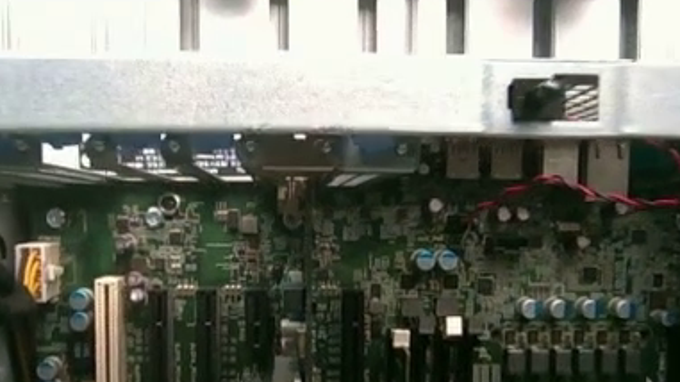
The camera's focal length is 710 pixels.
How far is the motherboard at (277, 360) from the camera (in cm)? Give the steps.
Real size ≈ 27.0 cm
Edges: (37, 366), (661, 352)
Size in the image = √((661 − 37)² + (366 − 352)²) = 624 px
Distance from the camera = focal length × real size / size in the image = 710 × 27.0 / 624 = 30.7 cm
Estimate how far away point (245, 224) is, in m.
0.298
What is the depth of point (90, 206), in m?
0.297
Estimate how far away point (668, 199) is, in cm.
30.5
